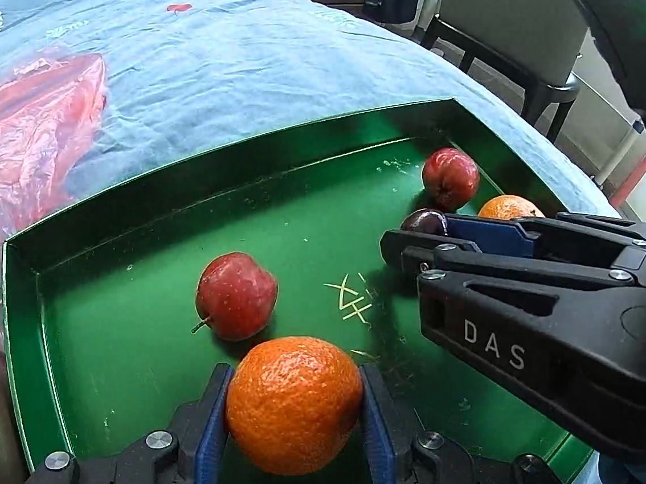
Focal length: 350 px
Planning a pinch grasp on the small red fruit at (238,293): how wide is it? 3.2cm.
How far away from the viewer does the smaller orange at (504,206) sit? 15.3cm.
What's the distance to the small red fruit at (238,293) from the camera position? 12.7cm.
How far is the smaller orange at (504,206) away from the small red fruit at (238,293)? 13.8cm.
